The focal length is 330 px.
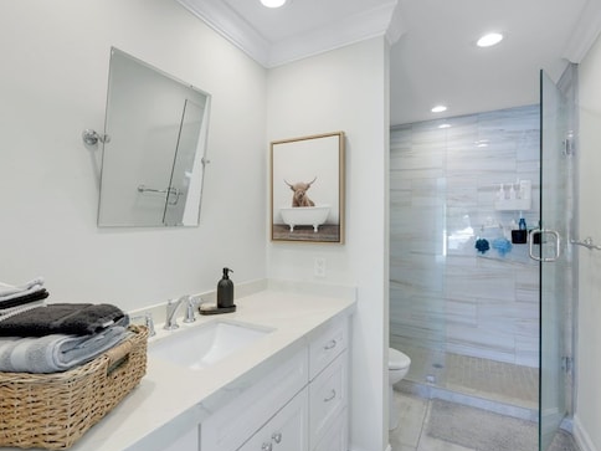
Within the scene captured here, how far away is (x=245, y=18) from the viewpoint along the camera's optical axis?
1728 millimetres

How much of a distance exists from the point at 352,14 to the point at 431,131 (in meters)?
1.88

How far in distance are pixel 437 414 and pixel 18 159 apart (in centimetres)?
278

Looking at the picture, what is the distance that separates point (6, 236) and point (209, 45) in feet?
4.14

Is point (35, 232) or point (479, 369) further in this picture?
point (479, 369)

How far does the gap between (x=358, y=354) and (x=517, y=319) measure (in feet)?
6.62

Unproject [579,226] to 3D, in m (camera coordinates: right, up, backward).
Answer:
(1.66, -0.01, -2.12)

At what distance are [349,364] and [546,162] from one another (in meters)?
1.48

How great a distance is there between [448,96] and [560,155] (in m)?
1.00

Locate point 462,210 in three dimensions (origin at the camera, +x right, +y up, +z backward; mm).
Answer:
(1476, 130, -3168)

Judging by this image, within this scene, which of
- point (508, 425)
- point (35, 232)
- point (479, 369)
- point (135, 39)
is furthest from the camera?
point (479, 369)

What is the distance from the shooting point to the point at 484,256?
312cm

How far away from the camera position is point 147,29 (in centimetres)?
133

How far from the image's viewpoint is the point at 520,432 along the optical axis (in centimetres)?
219

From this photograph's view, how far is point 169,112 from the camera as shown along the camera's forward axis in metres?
1.36

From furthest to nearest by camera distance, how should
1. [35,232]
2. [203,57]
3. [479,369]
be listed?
[479,369] → [203,57] → [35,232]

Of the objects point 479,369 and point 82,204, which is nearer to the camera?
point 82,204

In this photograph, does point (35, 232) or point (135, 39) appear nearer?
point (35, 232)

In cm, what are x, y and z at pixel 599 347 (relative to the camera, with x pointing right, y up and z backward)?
(153, -63, -181)

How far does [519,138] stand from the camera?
303 centimetres

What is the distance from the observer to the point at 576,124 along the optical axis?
2.19 m

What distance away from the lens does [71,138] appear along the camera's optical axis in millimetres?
1042

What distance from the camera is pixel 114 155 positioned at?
3.81ft
